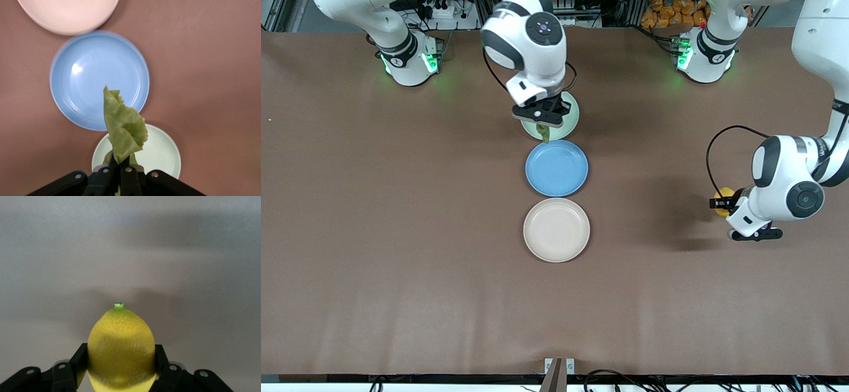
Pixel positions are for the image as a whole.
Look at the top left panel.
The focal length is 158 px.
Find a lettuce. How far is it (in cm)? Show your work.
Pixel: (123, 127)
Endpoints: (107, 128), (144, 120)
Apparent size = sqrt((144 - 107)**2 + (128 - 120)**2) = 38 px
True size ~ 3.4 cm
Depth = focal length * true size / apparent size = 158 * 3.4 / 38 = 14.1 cm
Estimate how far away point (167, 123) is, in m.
0.334
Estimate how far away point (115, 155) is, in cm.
13.0
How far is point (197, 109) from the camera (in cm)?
33.2
